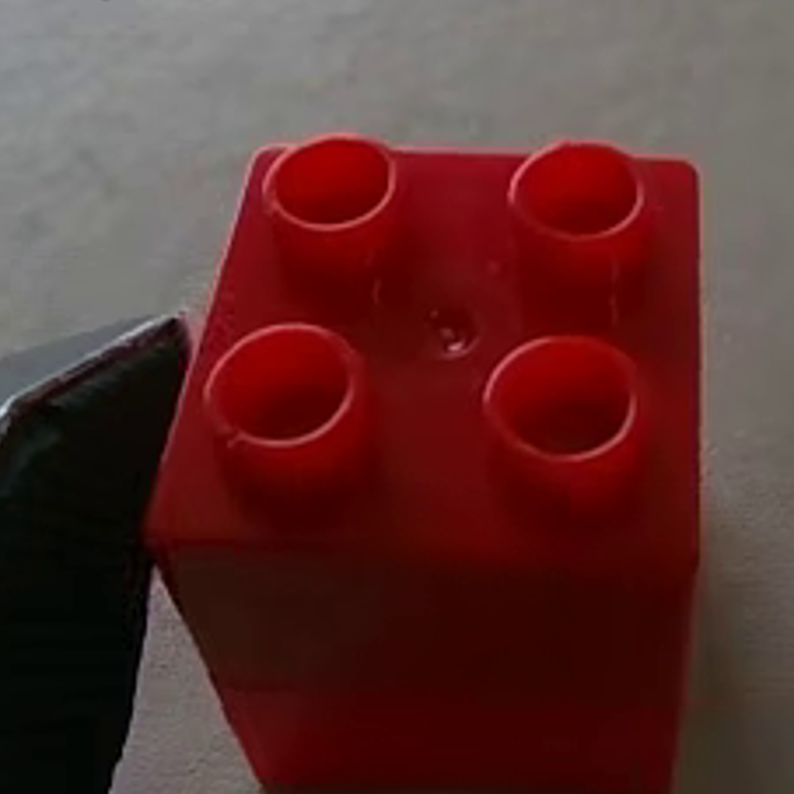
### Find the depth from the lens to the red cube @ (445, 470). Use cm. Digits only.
8.4

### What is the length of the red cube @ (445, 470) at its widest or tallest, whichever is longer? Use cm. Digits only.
4.7

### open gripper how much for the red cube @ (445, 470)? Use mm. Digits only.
32

